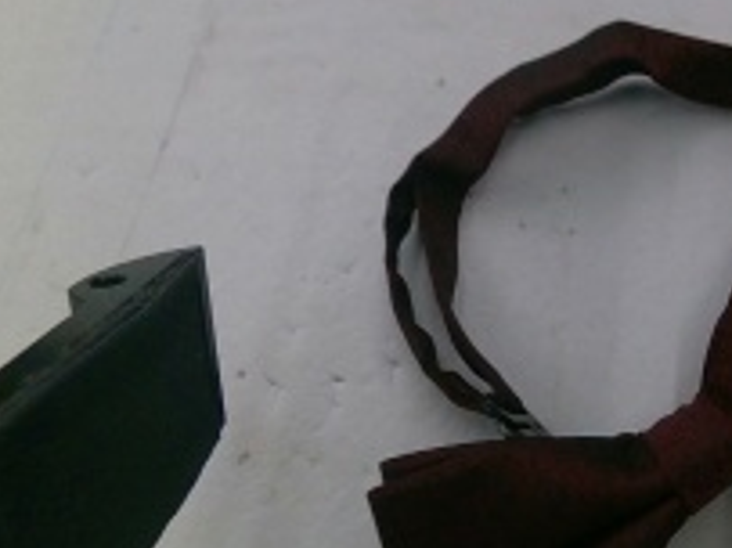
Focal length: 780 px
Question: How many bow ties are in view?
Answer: There is one bow tie in view.

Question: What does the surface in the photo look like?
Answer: It is a pale, whitish surface with a few small marks and specks.

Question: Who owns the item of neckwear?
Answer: The photo can't tell us who owns it.

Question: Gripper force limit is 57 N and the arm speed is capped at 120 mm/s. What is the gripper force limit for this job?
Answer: The gripper force limit is 57 N.

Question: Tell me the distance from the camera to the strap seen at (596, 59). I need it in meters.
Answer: 0.191 meters.

